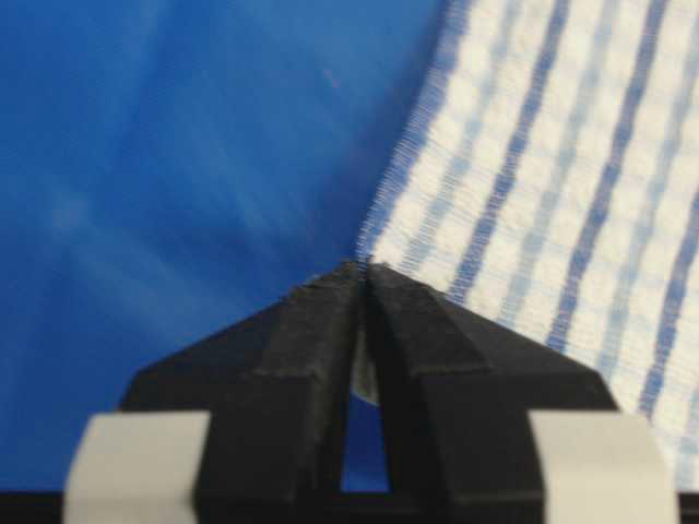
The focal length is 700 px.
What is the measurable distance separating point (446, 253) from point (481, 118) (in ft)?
0.12

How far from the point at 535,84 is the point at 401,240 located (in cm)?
5.7

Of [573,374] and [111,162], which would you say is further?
[111,162]

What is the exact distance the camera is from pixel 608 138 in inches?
7.33

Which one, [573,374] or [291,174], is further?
[291,174]

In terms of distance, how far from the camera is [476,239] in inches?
7.08

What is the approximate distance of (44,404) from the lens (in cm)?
17.8

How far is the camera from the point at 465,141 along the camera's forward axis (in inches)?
7.23

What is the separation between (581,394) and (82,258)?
0.474 feet

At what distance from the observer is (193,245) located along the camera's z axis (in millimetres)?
183

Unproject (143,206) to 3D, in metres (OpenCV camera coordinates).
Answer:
(-0.051, -0.013, 0.185)

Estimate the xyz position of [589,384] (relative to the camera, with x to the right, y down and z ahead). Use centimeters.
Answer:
(2.7, 1.4, 7.6)

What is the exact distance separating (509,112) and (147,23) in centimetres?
10.3

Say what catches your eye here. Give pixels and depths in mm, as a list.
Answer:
- towel (546, 164): 184 mm

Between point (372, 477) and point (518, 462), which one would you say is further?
point (372, 477)

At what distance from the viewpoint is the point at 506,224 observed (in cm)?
18.1

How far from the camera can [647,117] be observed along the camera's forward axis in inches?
7.36

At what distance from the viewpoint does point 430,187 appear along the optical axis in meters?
0.18
